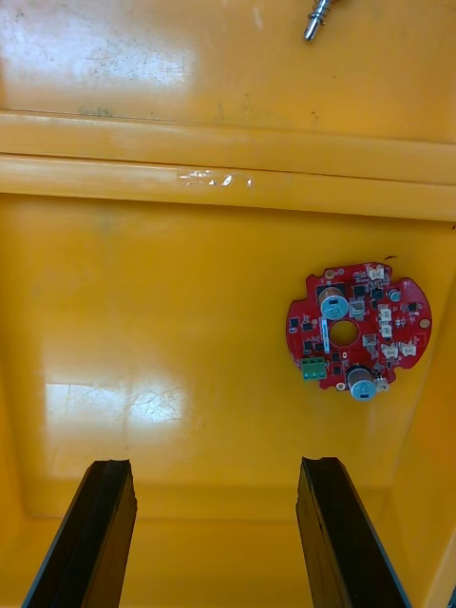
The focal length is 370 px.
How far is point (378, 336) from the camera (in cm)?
23.8
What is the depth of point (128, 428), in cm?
28.0
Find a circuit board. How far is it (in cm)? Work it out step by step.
Pixel: (389, 324)
Edges: (287, 322), (430, 330)
Size in the image = √((430 − 287)² + (330 − 322)²) = 143 px
Physical size ≈ 9.0 cm
Distance = focal length × physical size / size in the image = 370 × 9.0 / 143 = 23.3 cm
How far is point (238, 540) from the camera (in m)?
0.31
